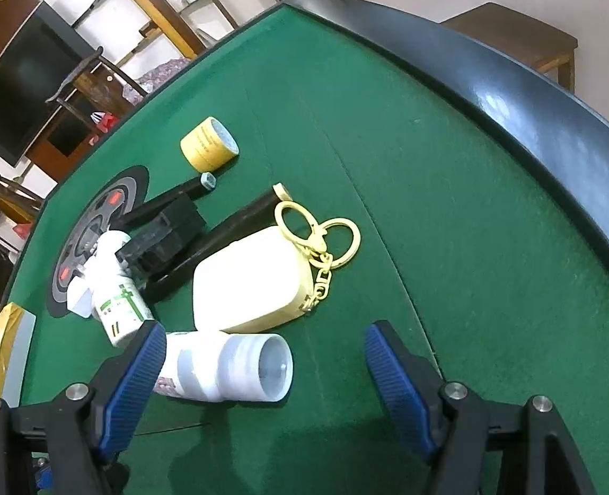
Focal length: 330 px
The spot at (x=78, y=30) — depth?
=> About 56.4 in
Find the distance between the spot at (x=174, y=70) and the camera.
=> About 68.0 in
How far back from the lens is the spot at (x=185, y=358)?
=> About 5.2 in
does the camera sit more than 2.3 in from the spot at (x=526, y=234)
=> Yes
Next, the distance between the spot at (x=378, y=204) and the spot at (x=78, y=30).
=> About 96.2 in
Between the spot at (x=526, y=234) and the spot at (x=336, y=55), what's the distance?
=> About 10.1 in
What distance is the spot at (x=378, y=204) from the camera at?
=> About 6.6 in
